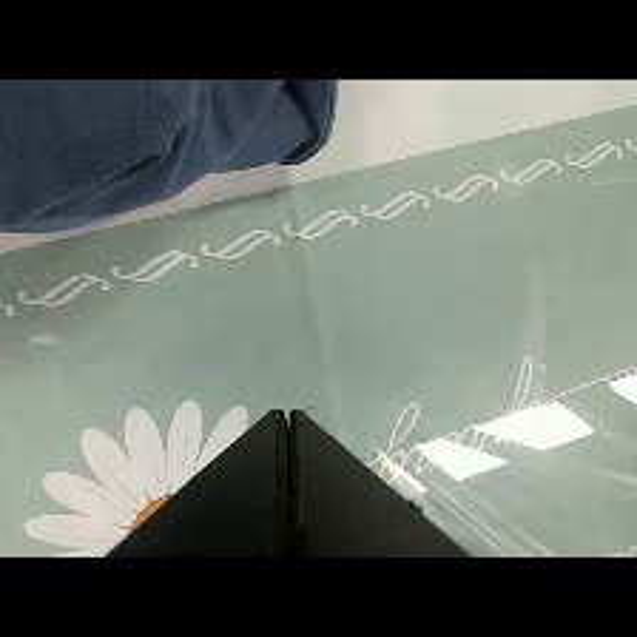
(1) Is the spot at (x=157, y=263) nearer to the point the photo was taken from than the spot at (x=553, y=118)? (yes/no)
Solution: Yes
(2) What depth would a depth sensor at the camera report for the spot at (x=251, y=109)? Round it.
Solution: 24 cm
(3) So how far away from us is the spot at (x=490, y=157) in this picture? Round it.
Solution: 30 cm
(4) Is the spot at (x=157, y=200) or is the spot at (x=595, y=427) the farther one from the camera?
Solution: The spot at (x=595, y=427)
(5) What is the distance between the spot at (x=157, y=200) and the spot at (x=490, y=157), measured point to point? Round it.
Solution: 15 cm
(6) Determine the distance from the spot at (x=553, y=118) to the spot at (x=595, y=427). Round it.
Solution: 16 cm
